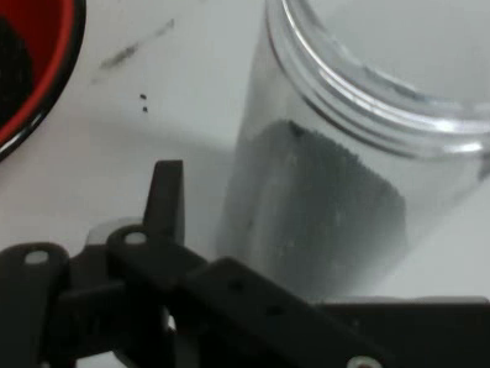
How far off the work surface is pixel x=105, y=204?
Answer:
approx. 0.0 centimeters
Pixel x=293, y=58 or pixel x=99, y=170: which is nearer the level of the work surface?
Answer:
pixel x=99, y=170
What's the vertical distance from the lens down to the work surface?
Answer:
approx. 29.0 centimeters
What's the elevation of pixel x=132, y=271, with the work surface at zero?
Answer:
approx. 16.0 centimeters
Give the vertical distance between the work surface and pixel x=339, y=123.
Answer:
approx. 15.9 centimeters
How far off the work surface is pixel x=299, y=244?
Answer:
approx. 8.9 centimeters
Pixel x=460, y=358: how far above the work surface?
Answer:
approx. 18.4 centimeters
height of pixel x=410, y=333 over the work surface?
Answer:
approx. 17.9 centimeters
